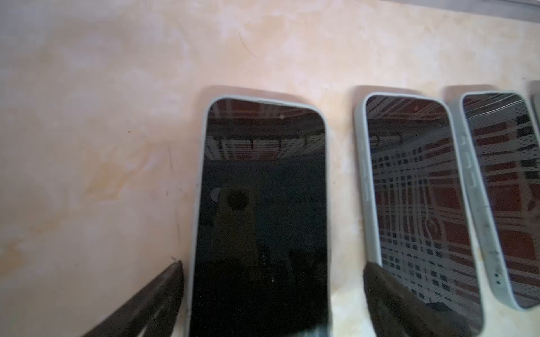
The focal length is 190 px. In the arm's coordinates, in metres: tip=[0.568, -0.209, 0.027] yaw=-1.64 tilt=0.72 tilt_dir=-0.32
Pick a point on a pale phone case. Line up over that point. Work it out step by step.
Pale phone case: at (259, 213)
Spot straight below the gripper: (269, 272)
Error right in the image ≈ -0.006 m
Error up in the image ≈ 0.029 m
Image right, in the arm's axes = (cos(yaw), sin(yaw)) = (cos(-1.64), sin(-1.64)) = (-0.069, -0.998)
Image up, in the arm's axes = (-sin(yaw), cos(yaw)) = (0.998, -0.069)
Move = error right × image right + error up × image up = -0.006 × (-0.069, -0.998) + 0.029 × (0.998, -0.069) = (0.029, 0.004) m
New position = tip + move = (0.568, -0.209) + (0.029, 0.004) = (0.597, -0.205) m
Distance to move = √(0.029² + 0.004²) = 0.029 m
Lined up to begin with (within 0.02 m)? 0.029 ≥ 0.02, so no
